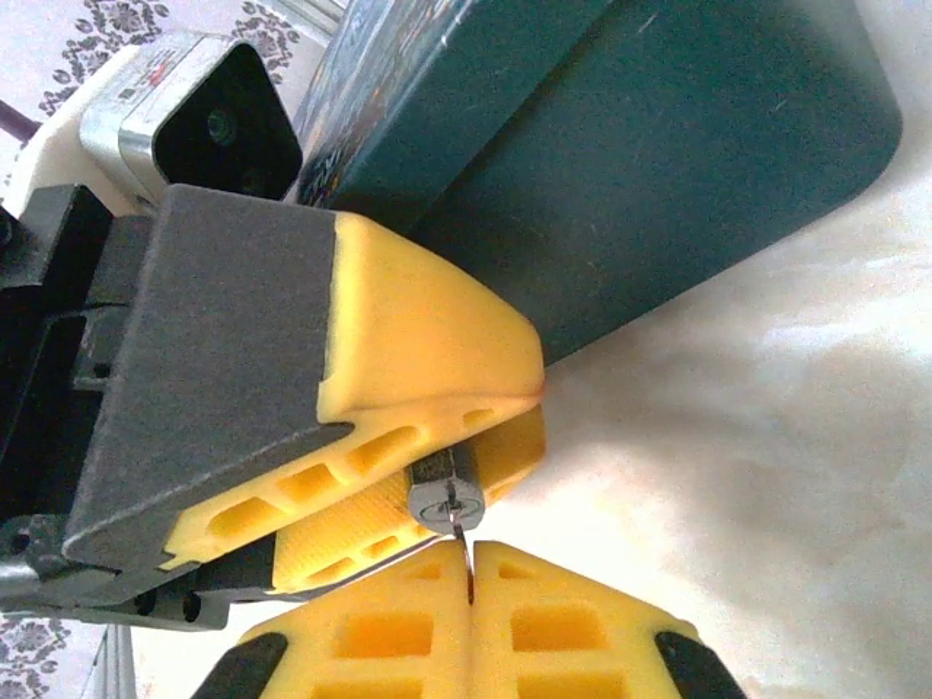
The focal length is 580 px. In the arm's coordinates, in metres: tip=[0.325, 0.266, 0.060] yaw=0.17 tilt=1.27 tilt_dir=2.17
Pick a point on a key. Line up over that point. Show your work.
Key: at (466, 561)
Going straight down, the gripper lands at: (470, 572)
Error right in the image ~ 0.010 m
Error up in the image ~ -0.002 m
Image right, in the arm's axes = (cos(yaw), sin(yaw)) = (cos(0.17), sin(0.17)) = (0.986, 0.169)
Image up, in the arm's axes = (-sin(yaw), cos(yaw)) = (-0.169, 0.986)
Move = error right * image right + error up * image up = 0.010 * (0.986, 0.169) + (-0.002) * (-0.169, 0.986) = (0.010, 0.000) m
Goal = tip + move = (0.325, 0.266) + (0.010, 0.000) = (0.335, 0.266) m
Distance to move = sqrt(0.010**2 + 0.000**2) = 0.010 m
Lined up before moving (within 0.02 m)? 0.010 < 0.02, so yes
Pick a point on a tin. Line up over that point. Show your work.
Tin: at (656, 160)
Going straight down, the gripper lands at: (470, 572)
Error right in the image ~ 0.047 m
Error up in the image ~ 0.061 m
Image right, in the arm's axes = (cos(yaw), sin(yaw)) = (cos(0.17), sin(0.17)) = (0.986, 0.169)
Image up, in the arm's axes = (-sin(yaw), cos(yaw)) = (-0.169, 0.986)
Move = error right * image right + error up * image up = 0.047 * (0.986, 0.169) + 0.061 * (-0.169, 0.986) = (0.036, 0.068) m
Goal = tip + move = (0.325, 0.266) + (0.036, 0.068) = (0.361, 0.334) m
Distance to move = sqrt(0.036**2 + 0.068**2) = 0.077 m
Lined up before moving (within 0.02 m)? 0.077 >= 0.02, so no
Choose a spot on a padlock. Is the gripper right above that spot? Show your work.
Padlock: at (447, 504)
Going straight down, the gripper lands at: (470, 572)
Error right in the image ~ -0.003 m
Error up in the image ~ 0.012 m
Image right, in the arm's axes = (cos(yaw), sin(yaw)) = (cos(0.17), sin(0.17)) = (0.986, 0.169)
Image up, in the arm's axes = (-sin(yaw), cos(yaw)) = (-0.169, 0.986)
Move = error right * image right + error up * image up = -0.003 * (0.986, 0.169) + 0.012 * (-0.169, 0.986) = (-0.005, 0.011) m
Goal = tip + move = (0.325, 0.266) + (-0.005, 0.011) = (0.320, 0.277) m
Distance to move = sqrt((-0.005)**2 + 0.011**2) = 0.012 m
Lined up (within 0.02 m)? 0.012 < 0.02, so yes
